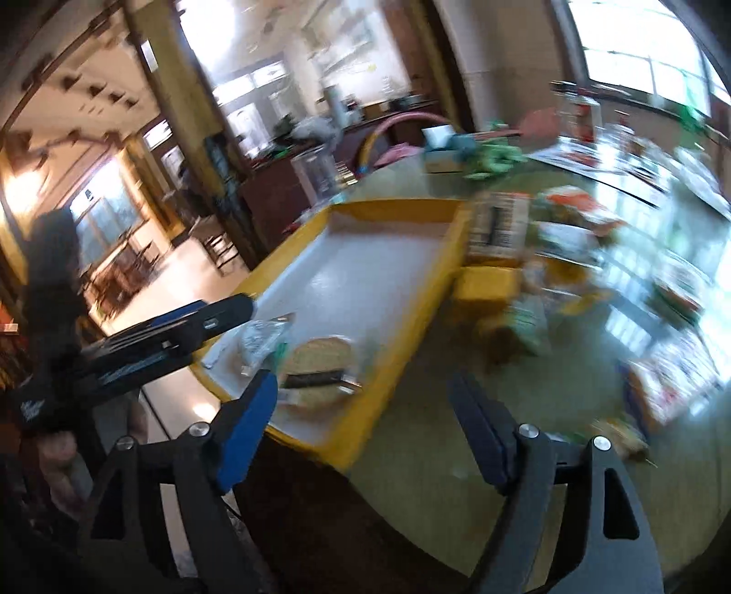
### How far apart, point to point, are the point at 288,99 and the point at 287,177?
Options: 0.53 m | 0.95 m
0.53 m

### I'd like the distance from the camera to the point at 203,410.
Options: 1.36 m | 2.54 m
1.36 m

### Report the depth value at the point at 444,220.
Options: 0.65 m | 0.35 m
0.35 m

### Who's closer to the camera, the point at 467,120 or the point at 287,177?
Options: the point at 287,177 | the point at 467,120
the point at 287,177

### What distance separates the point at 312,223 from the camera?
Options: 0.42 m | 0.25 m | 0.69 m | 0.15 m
0.42 m

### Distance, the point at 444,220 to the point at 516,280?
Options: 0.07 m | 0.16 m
0.16 m

